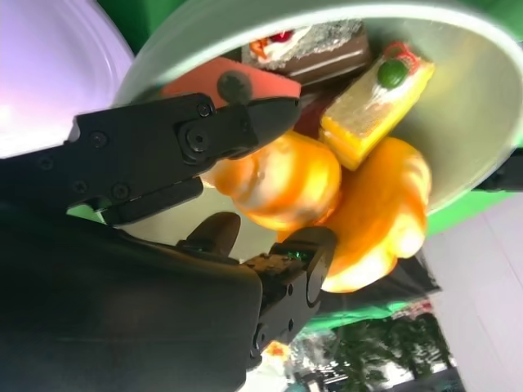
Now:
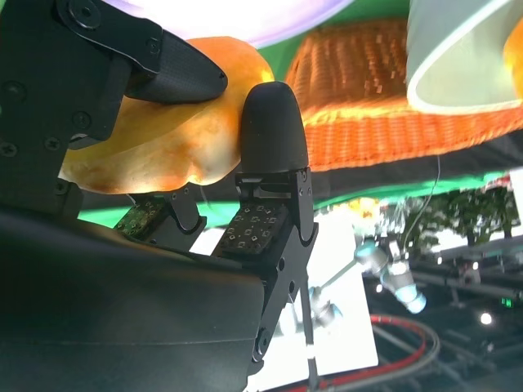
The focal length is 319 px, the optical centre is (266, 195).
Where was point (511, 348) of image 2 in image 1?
out of view
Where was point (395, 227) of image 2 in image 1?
[309, 364]
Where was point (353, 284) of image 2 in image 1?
out of view
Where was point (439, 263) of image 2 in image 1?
out of view
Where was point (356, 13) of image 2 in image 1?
hidden
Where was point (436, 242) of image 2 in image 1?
[382, 377]
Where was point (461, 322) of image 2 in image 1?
out of view
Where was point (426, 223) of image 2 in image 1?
[368, 355]
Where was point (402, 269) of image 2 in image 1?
out of view
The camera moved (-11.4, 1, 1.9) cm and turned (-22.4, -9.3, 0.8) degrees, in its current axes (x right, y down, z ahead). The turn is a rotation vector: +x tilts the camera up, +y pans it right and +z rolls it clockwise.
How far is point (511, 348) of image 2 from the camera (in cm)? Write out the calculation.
In image 1: out of view, so can't triangulate
Depth ≈ 369.7 cm
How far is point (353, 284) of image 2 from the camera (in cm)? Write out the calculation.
In image 1: out of view, so can't triangulate
Depth ≈ 182.5 cm
